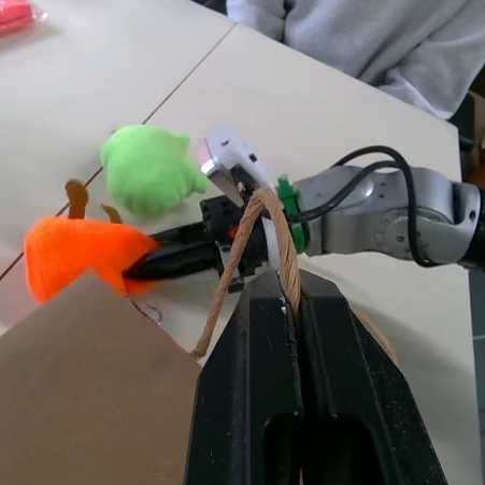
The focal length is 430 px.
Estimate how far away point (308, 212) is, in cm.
29.1
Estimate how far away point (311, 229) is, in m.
0.298
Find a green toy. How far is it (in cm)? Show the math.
Location: (153, 174)
Endpoints: (130, 126), (169, 208)
Span in the image = sqrt((169 - 130)^2 + (208 - 126)^2) = 91 px
Actual span ≈ 7.9 cm
Depth = focal length * actual span / span in the image = 430 * 7.9 / 91 = 37.3 cm
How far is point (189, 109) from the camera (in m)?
0.485
